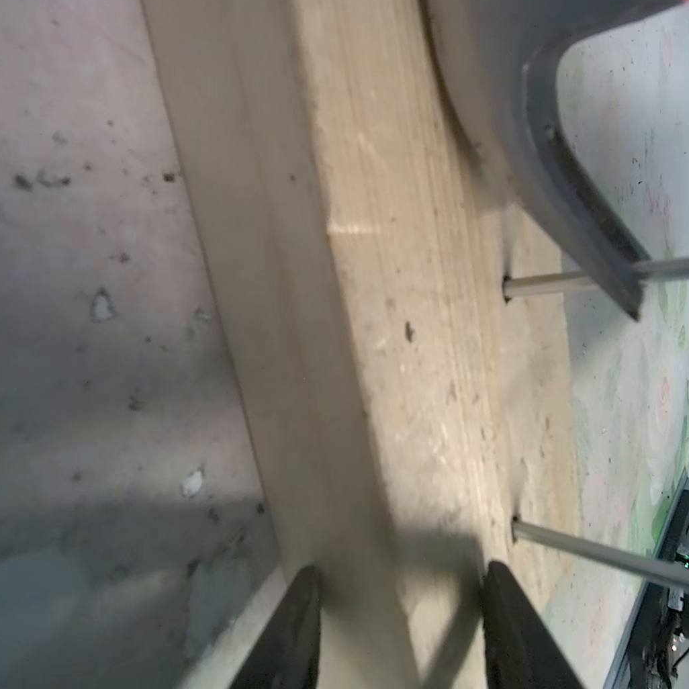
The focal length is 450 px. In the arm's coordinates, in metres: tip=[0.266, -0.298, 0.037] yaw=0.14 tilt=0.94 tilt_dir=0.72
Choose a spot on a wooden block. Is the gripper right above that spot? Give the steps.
Wooden block: pixel (404, 382)
Spot straight below the gripper: (401, 570)
Error right in the picture ≈ -0.014 m
Error up in the picture ≈ 0.039 m
Picture right, in the arm's axes = (cos(yaw), sin(yaw)) = (cos(0.14), sin(0.14)) = (0.990, 0.140)
Picture up, in the arm's axes = (-sin(yaw), cos(yaw)) = (-0.140, 0.990)
Move = error right × picture right + error up × picture up = -0.014 × (0.990, 0.140) + 0.039 × (-0.140, 0.990) = (-0.019, 0.037) m
Target = tip + move = (0.266, -0.298) + (-0.019, 0.037) = (0.247, -0.261) m
Length of the move = √((-0.019)² + 0.037²) = 0.042 m
Lined up (within 0.02 m)? 0.042 ≥ 0.02, so no
